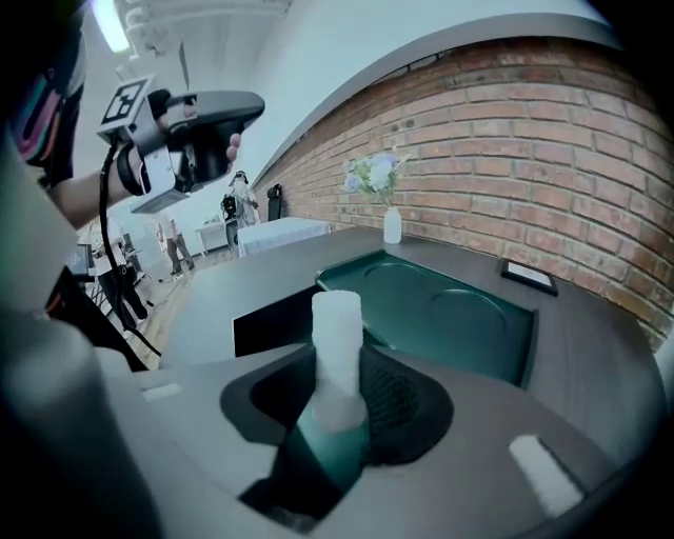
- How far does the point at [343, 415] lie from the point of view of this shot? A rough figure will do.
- Approx. 3 inches
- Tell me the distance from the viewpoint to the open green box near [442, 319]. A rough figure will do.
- Approx. 5 inches
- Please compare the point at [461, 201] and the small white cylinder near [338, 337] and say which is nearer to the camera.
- The small white cylinder near [338, 337]
